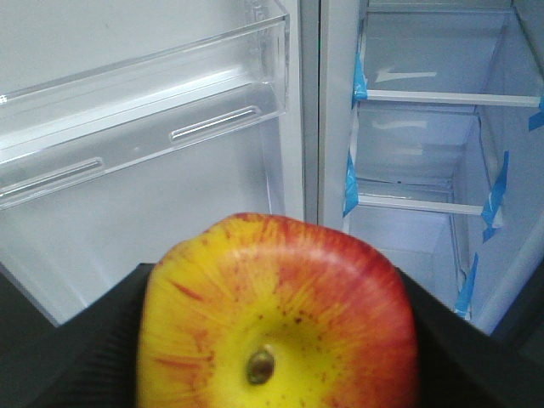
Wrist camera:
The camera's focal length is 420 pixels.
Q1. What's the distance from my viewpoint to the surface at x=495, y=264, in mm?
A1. approx. 833 mm

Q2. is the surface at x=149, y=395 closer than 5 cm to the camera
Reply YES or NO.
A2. NO

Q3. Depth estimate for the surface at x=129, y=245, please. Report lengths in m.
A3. approx. 0.502 m

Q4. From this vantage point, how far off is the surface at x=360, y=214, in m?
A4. approx. 1.263 m

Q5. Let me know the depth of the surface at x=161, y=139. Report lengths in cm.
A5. approx. 34.9 cm

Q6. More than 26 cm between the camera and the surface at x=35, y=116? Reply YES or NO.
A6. YES

